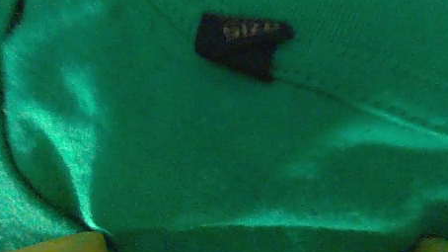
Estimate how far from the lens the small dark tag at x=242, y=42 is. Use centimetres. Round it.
About 9 centimetres

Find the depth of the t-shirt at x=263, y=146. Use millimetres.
About 90 millimetres

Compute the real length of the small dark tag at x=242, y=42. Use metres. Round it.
About 0.02 metres

